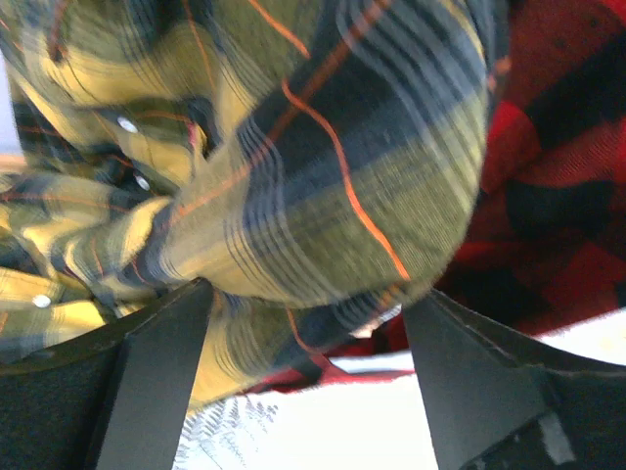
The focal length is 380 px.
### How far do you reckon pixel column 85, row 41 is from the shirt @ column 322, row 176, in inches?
Estimated: 7.3 inches.

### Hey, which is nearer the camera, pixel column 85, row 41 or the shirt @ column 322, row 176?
The shirt @ column 322, row 176, I think.

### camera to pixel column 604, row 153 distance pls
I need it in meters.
Maybe 0.115 meters.

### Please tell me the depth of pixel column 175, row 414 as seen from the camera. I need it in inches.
Roughly 4.6 inches from the viewpoint.

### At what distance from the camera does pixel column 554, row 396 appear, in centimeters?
It's about 5.9 centimeters away.

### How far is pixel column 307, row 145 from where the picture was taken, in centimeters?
10.3 centimeters, roughly.

